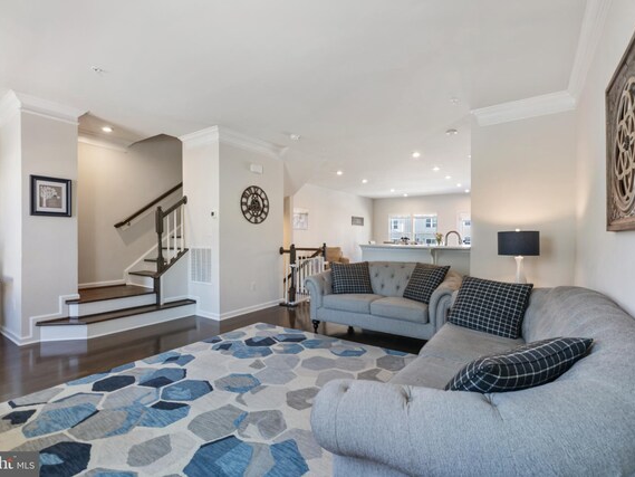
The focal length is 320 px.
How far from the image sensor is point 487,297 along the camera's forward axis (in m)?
2.69

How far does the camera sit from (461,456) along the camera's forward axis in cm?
83

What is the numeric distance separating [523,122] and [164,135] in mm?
5722

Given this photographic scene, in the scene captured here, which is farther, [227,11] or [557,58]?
[557,58]

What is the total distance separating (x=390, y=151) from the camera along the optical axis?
6004mm

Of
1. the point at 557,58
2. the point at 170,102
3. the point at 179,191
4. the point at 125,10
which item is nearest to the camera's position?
the point at 125,10

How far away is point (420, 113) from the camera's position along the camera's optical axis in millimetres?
4094

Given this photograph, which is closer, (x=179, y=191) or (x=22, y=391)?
(x=22, y=391)

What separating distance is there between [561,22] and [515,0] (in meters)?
0.53

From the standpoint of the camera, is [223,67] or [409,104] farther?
[409,104]

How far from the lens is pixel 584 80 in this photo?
2959 mm

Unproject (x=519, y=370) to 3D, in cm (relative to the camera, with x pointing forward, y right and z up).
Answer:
(105, 66, -43)

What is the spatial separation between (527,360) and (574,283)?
9.89ft

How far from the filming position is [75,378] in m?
2.80

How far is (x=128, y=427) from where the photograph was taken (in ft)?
6.84

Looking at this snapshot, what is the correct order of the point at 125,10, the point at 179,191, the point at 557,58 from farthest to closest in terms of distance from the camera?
the point at 179,191 > the point at 557,58 > the point at 125,10

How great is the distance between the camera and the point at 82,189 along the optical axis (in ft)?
16.9

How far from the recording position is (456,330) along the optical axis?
263 cm

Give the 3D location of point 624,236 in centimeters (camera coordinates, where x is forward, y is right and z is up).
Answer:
(179, 172, 1)

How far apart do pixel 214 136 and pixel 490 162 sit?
150 inches

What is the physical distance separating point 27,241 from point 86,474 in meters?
3.12

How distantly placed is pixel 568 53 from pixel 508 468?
335 centimetres

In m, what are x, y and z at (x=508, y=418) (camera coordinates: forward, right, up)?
(0.86, 0.51, -0.48)
